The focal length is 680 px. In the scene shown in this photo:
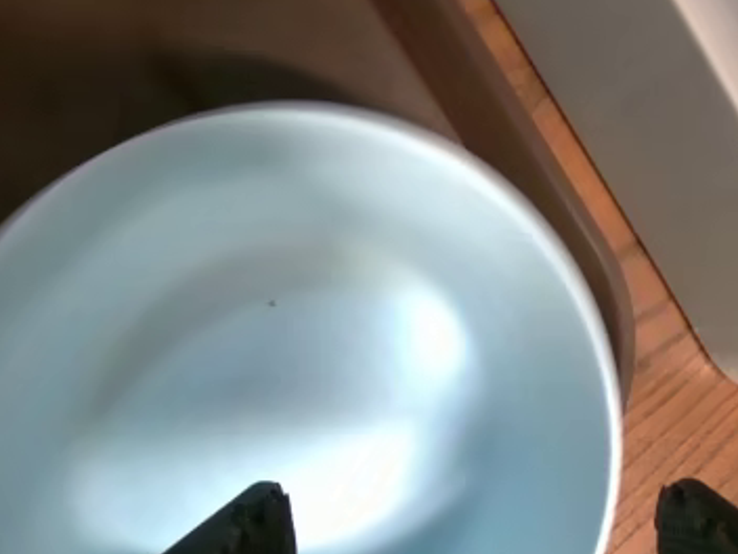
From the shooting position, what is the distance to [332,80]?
0.179m

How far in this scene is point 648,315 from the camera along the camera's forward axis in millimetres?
192

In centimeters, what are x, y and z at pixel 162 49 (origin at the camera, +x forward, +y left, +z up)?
(17.3, 4.9, 5.5)

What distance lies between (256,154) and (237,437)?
0.067m

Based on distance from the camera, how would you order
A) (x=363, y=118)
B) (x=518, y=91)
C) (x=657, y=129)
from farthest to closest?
(x=518, y=91) → (x=657, y=129) → (x=363, y=118)

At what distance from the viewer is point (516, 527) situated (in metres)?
0.156

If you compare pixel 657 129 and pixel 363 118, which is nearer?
pixel 363 118

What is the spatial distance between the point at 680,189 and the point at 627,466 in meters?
0.081

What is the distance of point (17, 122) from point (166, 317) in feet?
0.183

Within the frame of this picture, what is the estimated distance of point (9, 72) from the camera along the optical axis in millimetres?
167

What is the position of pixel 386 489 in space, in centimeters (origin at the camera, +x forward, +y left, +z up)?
(17.1, -0.5, -5.3)

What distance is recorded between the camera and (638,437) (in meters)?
0.189

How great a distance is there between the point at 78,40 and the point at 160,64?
0.060 feet

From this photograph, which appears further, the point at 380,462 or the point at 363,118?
the point at 380,462

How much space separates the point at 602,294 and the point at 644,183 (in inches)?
1.28

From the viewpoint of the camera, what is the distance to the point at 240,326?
167mm

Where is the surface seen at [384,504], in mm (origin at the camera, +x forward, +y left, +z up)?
(170, -4, -56)

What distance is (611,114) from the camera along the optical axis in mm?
174

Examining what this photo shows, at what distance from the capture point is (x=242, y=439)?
0.167 metres

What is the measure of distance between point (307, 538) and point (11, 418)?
0.226 feet

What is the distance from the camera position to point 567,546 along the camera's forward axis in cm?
14.6

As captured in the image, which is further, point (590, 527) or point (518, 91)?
point (518, 91)

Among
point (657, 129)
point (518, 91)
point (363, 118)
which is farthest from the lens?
point (518, 91)
